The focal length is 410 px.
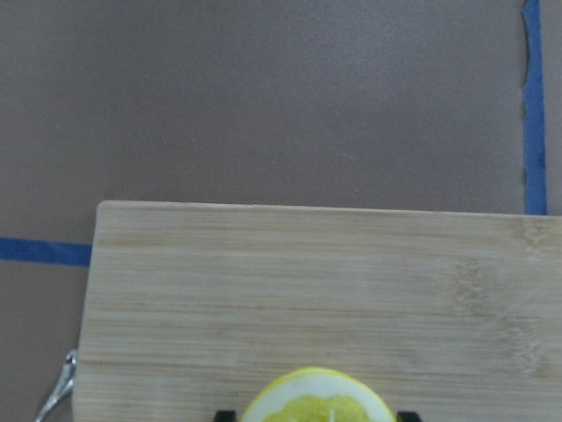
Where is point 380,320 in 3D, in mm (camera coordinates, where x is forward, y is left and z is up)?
(162, -39, -44)

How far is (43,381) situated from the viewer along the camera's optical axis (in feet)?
0.57

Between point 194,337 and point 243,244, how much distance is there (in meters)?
0.04

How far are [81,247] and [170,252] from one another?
0.165 feet

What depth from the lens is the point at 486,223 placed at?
0.555 feet

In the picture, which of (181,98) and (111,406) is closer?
(111,406)

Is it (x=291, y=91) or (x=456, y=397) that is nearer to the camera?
(x=456, y=397)

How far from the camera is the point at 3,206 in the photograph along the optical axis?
191 millimetres

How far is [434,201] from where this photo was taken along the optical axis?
0.19 m

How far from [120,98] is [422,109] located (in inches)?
5.87

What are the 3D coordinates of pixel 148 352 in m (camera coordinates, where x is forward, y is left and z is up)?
(0.161, 0.053, -0.057)

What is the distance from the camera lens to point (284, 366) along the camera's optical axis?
160 millimetres

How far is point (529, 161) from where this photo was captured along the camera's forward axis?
19.3cm

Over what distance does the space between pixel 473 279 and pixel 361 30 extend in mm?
133

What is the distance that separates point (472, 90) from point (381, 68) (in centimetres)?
4.6

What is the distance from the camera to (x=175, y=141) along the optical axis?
0.20m

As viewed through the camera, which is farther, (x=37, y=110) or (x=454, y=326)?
(x=37, y=110)

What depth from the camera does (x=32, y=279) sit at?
0.18m

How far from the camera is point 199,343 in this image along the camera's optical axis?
0.16m

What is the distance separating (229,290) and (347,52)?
131 mm

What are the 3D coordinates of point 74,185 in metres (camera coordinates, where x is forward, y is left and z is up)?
(0.193, 0.099, 0.012)
